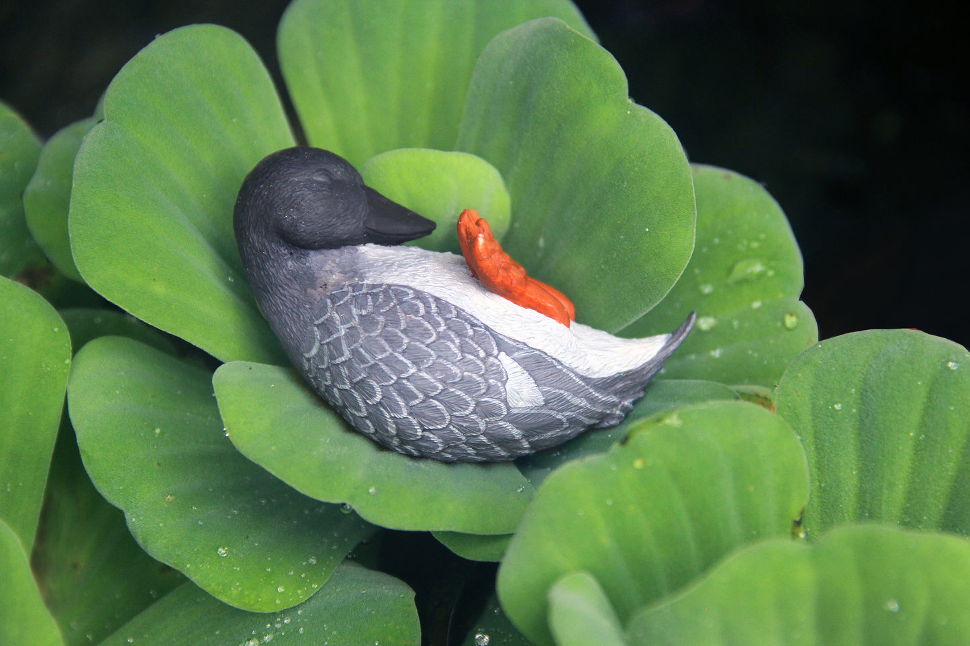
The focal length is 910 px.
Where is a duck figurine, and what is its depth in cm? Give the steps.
Position in the image: (424, 321)
Endpoints: (233, 212), (618, 422)
Apparent size = sqrt((618 - 233)^2 + (422 - 212)^2) = 439 px
Actual size: about 9.0 cm
Depth = focal length * actual size / apparent size = 910 * 9.0 / 439 = 18.7 cm
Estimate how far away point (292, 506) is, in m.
0.197
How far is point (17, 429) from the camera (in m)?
0.189
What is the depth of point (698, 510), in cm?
16.2
